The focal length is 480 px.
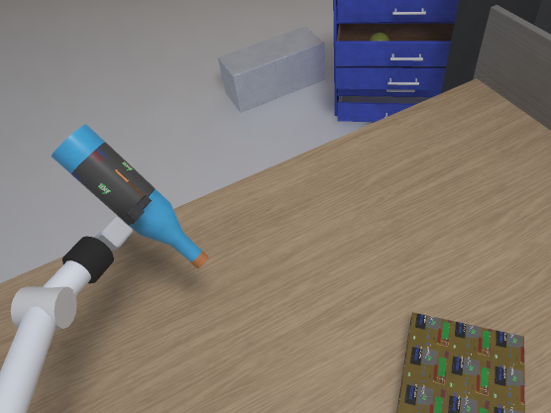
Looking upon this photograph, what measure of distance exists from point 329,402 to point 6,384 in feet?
1.658

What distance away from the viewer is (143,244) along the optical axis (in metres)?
1.096

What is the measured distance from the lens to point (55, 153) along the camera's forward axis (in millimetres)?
757

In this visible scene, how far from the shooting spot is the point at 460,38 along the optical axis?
1.568 m

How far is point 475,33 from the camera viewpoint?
1.500m

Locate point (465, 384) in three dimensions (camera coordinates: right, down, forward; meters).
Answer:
(0.319, 0.300, 0.796)

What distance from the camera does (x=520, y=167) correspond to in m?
1.124

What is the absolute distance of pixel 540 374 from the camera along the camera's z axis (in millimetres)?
817

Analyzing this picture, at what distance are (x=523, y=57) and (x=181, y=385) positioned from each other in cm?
109.4

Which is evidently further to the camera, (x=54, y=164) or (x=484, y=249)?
(x=54, y=164)

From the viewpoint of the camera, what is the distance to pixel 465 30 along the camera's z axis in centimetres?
153.3

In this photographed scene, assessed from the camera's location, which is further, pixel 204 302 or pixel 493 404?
pixel 204 302

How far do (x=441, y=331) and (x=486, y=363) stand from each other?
89 millimetres

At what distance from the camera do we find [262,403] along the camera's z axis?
838 millimetres

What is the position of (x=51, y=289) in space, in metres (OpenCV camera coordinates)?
(-0.304, 0.113, 0.657)

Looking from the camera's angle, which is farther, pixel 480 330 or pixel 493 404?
pixel 480 330

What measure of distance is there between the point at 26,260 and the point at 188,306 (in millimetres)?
1239
